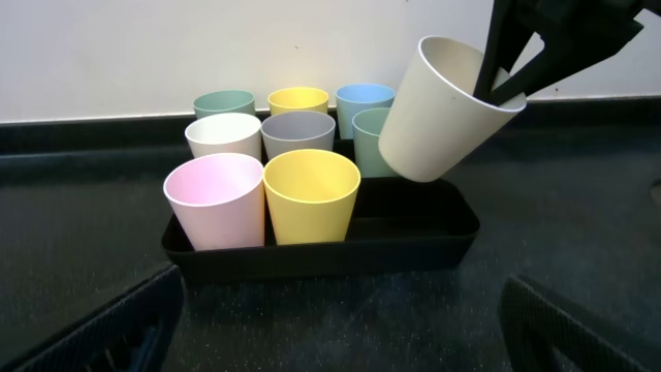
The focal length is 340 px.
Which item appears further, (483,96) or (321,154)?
(321,154)

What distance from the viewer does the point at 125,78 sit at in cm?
47.5

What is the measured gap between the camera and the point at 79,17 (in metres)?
0.429

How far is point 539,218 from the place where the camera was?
36.4 centimetres

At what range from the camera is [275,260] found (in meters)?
0.278

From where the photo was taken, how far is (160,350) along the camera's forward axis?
95 millimetres

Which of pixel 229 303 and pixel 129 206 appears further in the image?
pixel 129 206

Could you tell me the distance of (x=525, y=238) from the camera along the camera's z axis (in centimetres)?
33.8

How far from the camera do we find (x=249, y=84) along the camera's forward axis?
488 millimetres

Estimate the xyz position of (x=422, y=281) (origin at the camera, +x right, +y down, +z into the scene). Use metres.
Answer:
(0.088, 0.083, 0.293)

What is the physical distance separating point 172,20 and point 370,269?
403mm

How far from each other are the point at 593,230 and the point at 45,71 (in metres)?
0.710

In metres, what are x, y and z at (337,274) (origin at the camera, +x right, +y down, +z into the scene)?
(0.012, 0.077, 0.296)

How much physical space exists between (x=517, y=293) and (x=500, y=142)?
52.0cm

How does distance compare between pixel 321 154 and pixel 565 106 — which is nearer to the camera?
pixel 321 154

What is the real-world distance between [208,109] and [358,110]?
0.197m

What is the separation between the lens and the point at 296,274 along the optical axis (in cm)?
29.1
